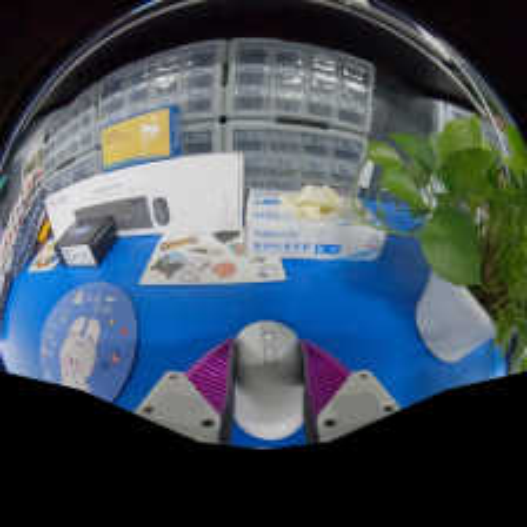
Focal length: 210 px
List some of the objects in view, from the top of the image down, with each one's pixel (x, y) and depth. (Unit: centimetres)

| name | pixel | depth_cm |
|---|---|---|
| yellow and blue box | [149, 135] | 23.6 |
| clear plastic drawer cabinet | [201, 137] | 30.3 |
| clear plastic drawer cabinet | [278, 156] | 34.4 |
| white keyboard box | [201, 194] | 31.0 |
| sticker sheet | [203, 257] | 30.4 |

